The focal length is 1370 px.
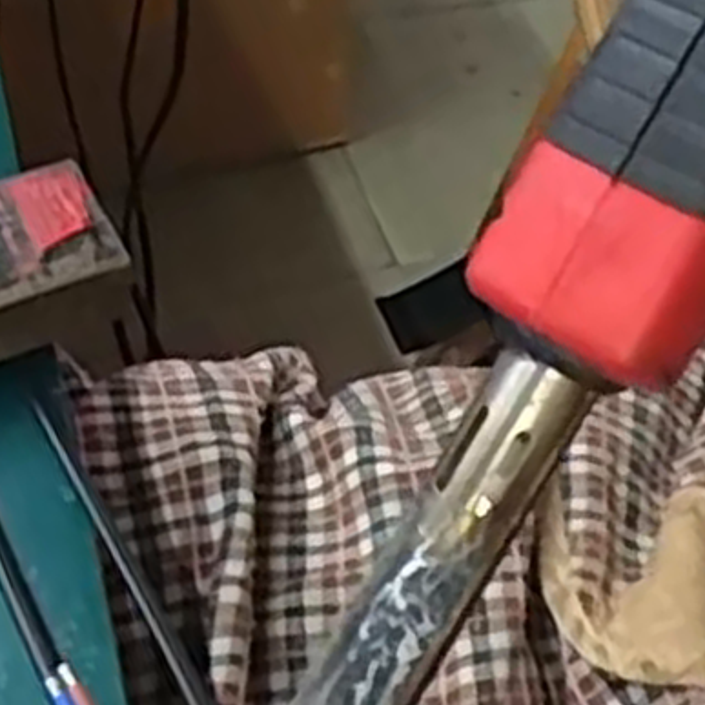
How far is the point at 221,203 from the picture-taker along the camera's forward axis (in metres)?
1.371

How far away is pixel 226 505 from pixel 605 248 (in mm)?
165

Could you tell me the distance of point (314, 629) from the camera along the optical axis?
1.040 ft

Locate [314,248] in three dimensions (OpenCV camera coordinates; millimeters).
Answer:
(-37, -101, 1326)

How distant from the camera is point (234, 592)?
0.988ft

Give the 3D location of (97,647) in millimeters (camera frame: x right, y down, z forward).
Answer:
(-45, 51, 243)

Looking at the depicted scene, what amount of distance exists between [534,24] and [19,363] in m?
1.482

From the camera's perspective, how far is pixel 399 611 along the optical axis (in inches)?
7.13

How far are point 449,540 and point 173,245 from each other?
1162 mm

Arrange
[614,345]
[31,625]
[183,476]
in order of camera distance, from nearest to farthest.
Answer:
1. [614,345]
2. [31,625]
3. [183,476]

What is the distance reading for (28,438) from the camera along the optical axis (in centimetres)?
27.3

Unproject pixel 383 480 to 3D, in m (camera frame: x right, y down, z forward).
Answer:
(0.007, 0.030, 0.329)

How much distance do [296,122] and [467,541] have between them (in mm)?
1263

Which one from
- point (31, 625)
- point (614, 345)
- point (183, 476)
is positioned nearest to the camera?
point (614, 345)

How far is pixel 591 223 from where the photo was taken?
16.9cm

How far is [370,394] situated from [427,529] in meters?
0.197

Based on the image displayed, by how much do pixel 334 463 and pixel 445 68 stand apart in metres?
1.277

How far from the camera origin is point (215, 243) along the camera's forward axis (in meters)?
1.320

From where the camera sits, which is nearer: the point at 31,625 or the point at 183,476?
the point at 31,625

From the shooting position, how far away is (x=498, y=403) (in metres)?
0.182

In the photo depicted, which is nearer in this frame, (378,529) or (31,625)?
(31,625)

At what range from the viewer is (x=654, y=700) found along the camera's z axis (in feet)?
0.967
